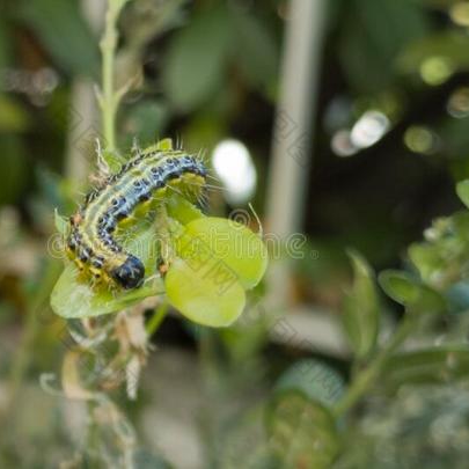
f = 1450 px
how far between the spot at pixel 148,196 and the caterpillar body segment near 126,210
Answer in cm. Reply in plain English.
A string stretched from the spot at pixel 148,196 to the caterpillar body segment near 126,210 would measure 0.4 cm.
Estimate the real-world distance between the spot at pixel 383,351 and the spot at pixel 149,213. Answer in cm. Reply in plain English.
The spot at pixel 383,351 and the spot at pixel 149,213 are 6.1 cm apart.
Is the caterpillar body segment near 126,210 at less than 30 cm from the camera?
Yep.
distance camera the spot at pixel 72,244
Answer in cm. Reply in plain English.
The z-distance from the camera to the spot at pixel 72,244 is 22.3 cm.
